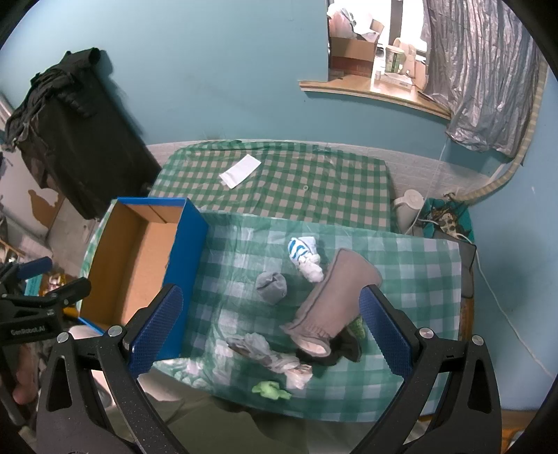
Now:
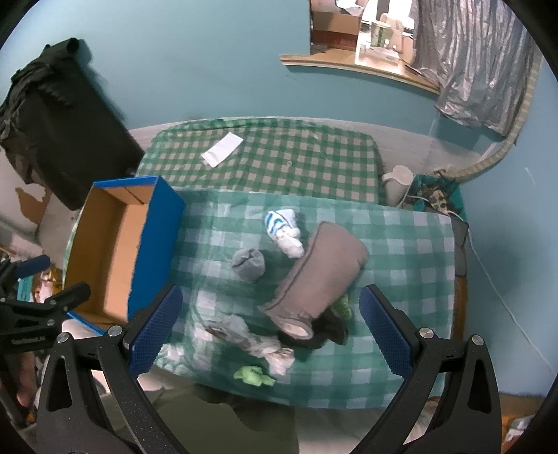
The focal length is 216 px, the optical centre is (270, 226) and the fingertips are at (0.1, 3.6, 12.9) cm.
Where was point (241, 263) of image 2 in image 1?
[265, 286]
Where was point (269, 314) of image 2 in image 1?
[291, 333]
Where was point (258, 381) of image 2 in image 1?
[276, 395]
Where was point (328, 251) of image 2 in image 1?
[345, 276]
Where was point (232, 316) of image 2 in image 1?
[253, 334]
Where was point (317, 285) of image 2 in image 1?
[335, 307]
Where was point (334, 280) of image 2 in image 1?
[350, 303]
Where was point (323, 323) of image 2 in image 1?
[340, 342]
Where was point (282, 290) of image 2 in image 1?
[303, 311]
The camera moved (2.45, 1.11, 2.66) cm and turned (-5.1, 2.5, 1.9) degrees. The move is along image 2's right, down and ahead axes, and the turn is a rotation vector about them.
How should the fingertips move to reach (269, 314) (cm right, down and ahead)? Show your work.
Same point in image 1: (291, 333)
Lens distortion: too large to triangulate
Depth by eye: about 27.5 cm
Right of the camera: about -0.1 cm
Down from the camera: about 11.9 cm
From the fingertips = (right, down, depth) - fingertips = (-0.1, 11.9, 27.5) - (0.1, 3.6, 12.9) = (-0.2, 8.3, 14.6) cm
Between the fingers? no
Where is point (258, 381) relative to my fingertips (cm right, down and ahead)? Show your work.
Same point in image 1: (276, 395)
Lens distortion: too large to triangulate
Depth by eye: about 27.9 cm
Right of the camera: about -1.8 cm
Down from the camera: about 24.7 cm
From the fingertips = (right, down, depth) - fingertips = (-1.8, 24.7, 27.9) - (0.1, 3.6, 12.9) = (-1.9, 21.1, 15.0) cm
Between the fingers? no
